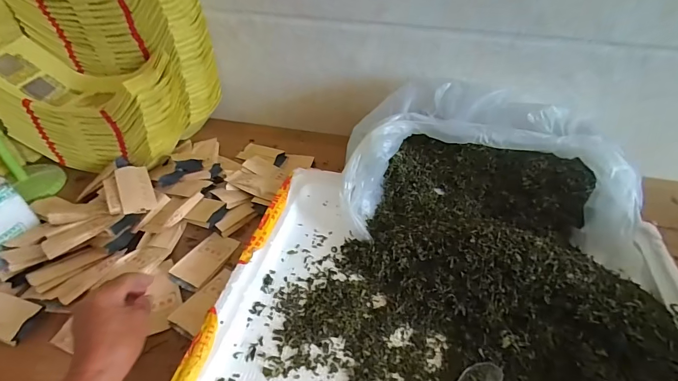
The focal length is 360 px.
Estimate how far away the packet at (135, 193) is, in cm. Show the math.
Edges: (130, 166), (141, 213)
Real span ≈ 8.4 cm
Span in pixels = √((141 - 130)² + (213 - 166)²) = 48 px
Depth = focal length × real span / span in pixels = 360 × 8.4 / 48 = 63.0 cm
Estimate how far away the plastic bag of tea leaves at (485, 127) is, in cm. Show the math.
Edges: (347, 152), (642, 187)
Real span ≈ 46.4 cm
Span in pixels = √((642 - 347)² + (187 - 152)²) = 297 px
Depth = focal length × real span / span in pixels = 360 × 46.4 / 297 = 56.2 cm
